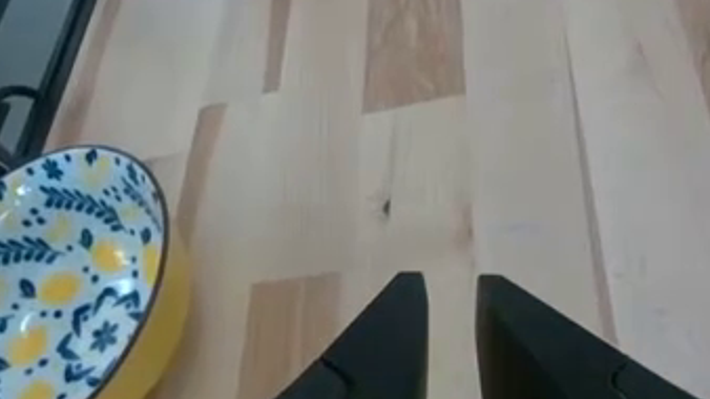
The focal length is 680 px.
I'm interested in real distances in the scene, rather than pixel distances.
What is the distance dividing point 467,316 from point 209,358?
0.332 ft

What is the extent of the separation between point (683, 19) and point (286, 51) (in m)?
0.18

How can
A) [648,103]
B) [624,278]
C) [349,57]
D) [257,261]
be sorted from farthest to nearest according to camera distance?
[349,57] > [257,261] > [648,103] > [624,278]

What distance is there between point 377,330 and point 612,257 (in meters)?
0.16

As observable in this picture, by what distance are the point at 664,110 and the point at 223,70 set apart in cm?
21.1

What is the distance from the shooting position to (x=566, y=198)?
241 millimetres

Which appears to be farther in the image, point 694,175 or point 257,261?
point 257,261

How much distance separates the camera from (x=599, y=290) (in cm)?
21.9

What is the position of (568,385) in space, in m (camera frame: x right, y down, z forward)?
(0.022, 0.019, 0.069)

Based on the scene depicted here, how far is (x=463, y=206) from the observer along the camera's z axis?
0.838ft

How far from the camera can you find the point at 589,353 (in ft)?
0.25

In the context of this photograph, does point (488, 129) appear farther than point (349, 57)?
No

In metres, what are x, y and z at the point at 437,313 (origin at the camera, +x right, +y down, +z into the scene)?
(0.029, 0.040, 0.237)

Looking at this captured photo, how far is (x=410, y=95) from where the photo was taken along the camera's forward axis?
0.29m

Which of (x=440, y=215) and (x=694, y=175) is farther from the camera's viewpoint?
(x=440, y=215)

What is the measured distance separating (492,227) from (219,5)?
0.22 meters

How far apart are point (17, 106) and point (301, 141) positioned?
0.579ft

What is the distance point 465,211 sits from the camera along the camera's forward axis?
9.99 inches

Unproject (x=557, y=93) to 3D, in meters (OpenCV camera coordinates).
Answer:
(0.080, -0.041, 0.264)

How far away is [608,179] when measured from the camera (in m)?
0.24

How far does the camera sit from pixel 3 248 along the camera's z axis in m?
0.28

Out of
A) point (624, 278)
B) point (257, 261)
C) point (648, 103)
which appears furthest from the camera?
point (257, 261)

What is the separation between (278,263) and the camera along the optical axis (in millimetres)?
275
